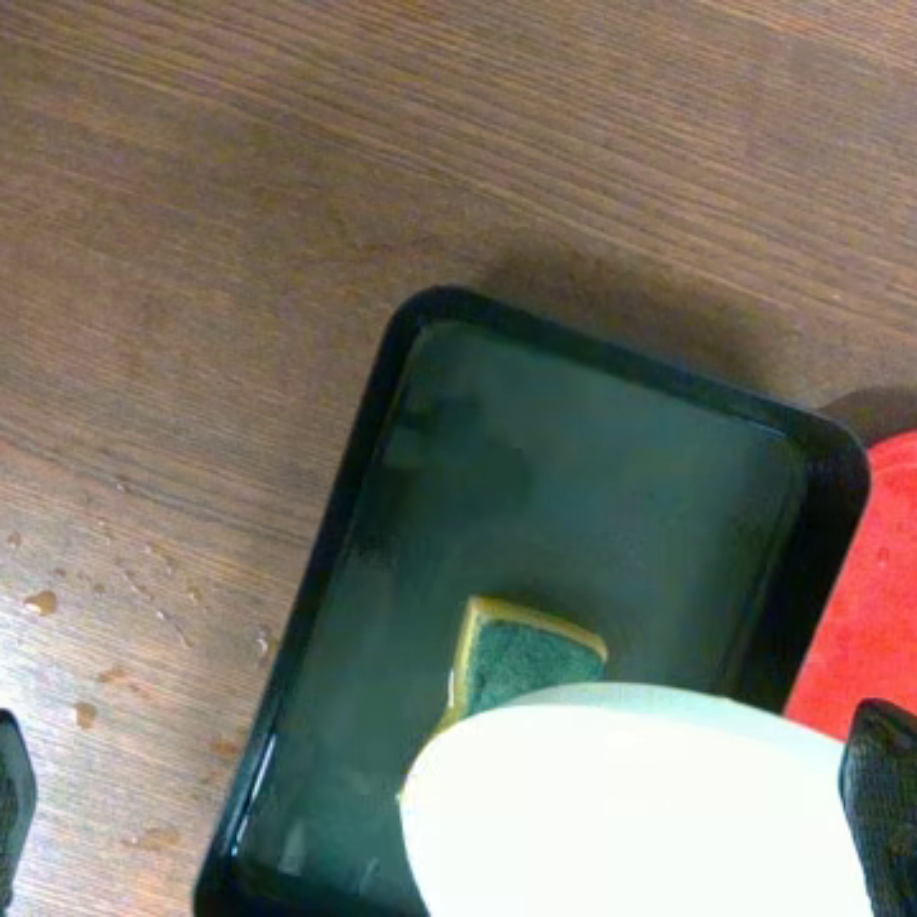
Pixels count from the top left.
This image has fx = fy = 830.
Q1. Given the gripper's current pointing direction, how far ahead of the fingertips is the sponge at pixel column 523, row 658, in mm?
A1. 183 millimeters

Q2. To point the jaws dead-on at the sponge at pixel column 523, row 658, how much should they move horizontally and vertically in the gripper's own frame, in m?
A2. right: 0.030 meters and down: 0.138 meters

